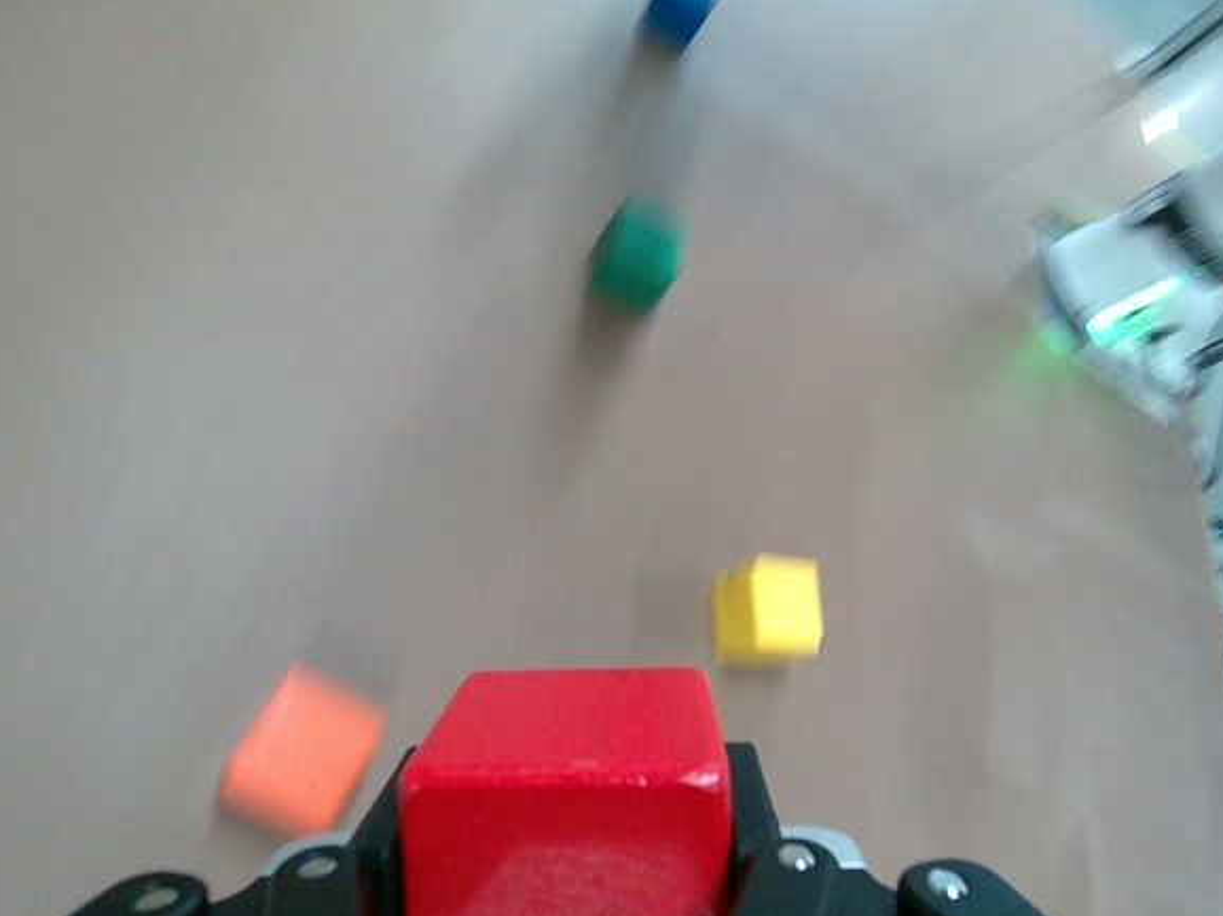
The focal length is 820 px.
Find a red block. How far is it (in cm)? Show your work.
Location: (568, 794)
Edges: (403, 821), (731, 821)
Size in pixels = 731 − 403 = 328 px
Physical size ≈ 4.6 cm
Distance from the camera = focal length × physical size / size in pixels = 820 × 4.6 / 328 = 11.5 cm
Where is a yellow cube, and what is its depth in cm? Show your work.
Location: (769, 614)
Edges: (714, 610), (819, 610)
Size in pixels = 819 − 714 = 105 px
Physical size ≈ 6.7 cm
Distance from the camera = focal length × physical size / size in pixels = 820 × 6.7 / 105 = 52.3 cm
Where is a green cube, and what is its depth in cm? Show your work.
Location: (637, 254)
Edges: (610, 306), (663, 212)
Size in pixels = √((663 − 610)² + (306 − 212)²) = 108 px
Physical size ≈ 7.8 cm
Distance from the camera = focal length × physical size / size in pixels = 820 × 7.8 / 108 = 59.2 cm
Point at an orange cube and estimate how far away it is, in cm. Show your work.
Location: (295, 773)
Edges: (250, 728), (358, 782)
Size in pixels = √((358 − 250)² + (782 − 728)²) = 121 px
Physical size ≈ 5.3 cm
Distance from the camera = focal length × physical size / size in pixels = 820 × 5.3 / 121 = 35.9 cm
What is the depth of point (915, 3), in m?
1.064
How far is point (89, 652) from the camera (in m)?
0.377
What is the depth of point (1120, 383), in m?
0.931
